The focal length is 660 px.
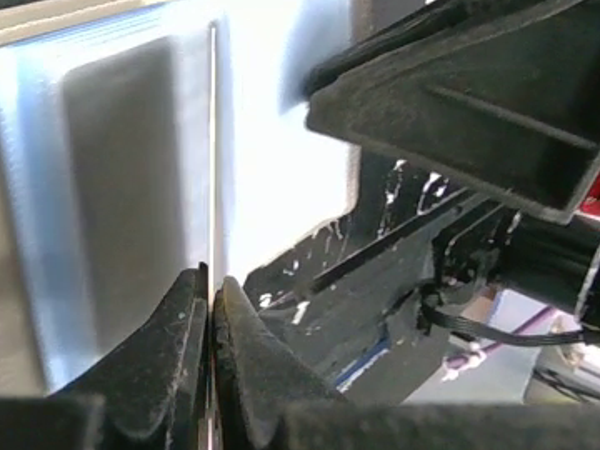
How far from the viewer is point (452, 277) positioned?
0.400 m

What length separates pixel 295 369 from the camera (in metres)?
0.092

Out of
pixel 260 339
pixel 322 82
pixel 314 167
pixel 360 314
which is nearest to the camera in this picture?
pixel 260 339

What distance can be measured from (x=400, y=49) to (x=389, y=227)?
14.2cm

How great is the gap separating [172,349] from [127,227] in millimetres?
85

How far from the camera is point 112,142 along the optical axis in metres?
0.161

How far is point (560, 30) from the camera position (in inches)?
7.09

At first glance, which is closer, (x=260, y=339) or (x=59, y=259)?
(x=260, y=339)

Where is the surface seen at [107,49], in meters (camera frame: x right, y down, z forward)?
(-0.046, -0.042, 0.151)

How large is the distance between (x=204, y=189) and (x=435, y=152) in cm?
7.1

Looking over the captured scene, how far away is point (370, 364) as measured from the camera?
35.9 cm

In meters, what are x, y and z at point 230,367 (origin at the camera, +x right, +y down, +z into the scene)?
(-0.010, 0.020, 0.092)

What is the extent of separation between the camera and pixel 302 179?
237mm

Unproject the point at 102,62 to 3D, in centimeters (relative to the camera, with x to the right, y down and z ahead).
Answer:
(-4.7, -3.9, 15.1)

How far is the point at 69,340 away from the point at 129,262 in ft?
0.088

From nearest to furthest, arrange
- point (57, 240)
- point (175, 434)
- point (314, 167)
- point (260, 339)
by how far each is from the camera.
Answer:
point (175, 434), point (260, 339), point (57, 240), point (314, 167)

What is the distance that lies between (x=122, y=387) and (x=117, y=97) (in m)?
0.095

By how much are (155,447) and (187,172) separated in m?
0.147

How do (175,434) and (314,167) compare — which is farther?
(314,167)

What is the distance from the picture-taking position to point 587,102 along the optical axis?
0.188 m

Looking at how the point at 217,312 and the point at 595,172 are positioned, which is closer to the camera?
the point at 217,312

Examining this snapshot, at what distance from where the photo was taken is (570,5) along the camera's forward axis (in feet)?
0.557

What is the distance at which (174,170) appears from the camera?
7.19 inches
